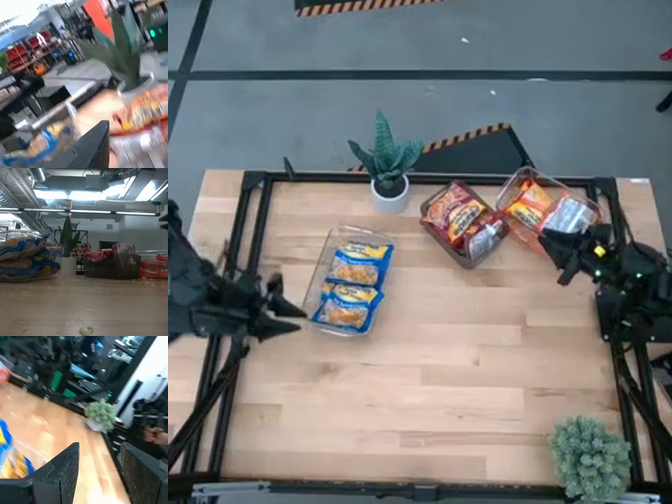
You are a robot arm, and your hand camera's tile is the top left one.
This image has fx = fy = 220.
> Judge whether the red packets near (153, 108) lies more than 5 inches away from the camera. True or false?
True.
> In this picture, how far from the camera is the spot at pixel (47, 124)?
About 31.5 inches.
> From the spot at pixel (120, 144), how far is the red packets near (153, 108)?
About 2.6 inches.
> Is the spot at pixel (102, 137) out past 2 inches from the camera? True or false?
True.
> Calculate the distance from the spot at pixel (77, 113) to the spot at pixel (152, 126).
About 21.1 inches.
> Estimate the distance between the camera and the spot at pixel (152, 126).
About 9.1 inches.
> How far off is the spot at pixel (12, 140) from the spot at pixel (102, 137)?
About 27.1 inches.
